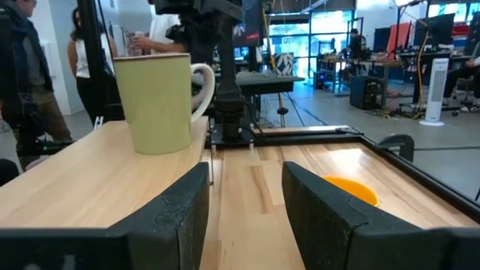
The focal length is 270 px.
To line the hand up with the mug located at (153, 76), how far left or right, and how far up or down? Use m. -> 0.086 m to the left / 0.006 m up
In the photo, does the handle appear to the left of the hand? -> yes
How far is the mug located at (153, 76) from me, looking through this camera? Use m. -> 0.284 m
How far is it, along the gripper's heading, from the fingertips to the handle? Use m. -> 0.284 m
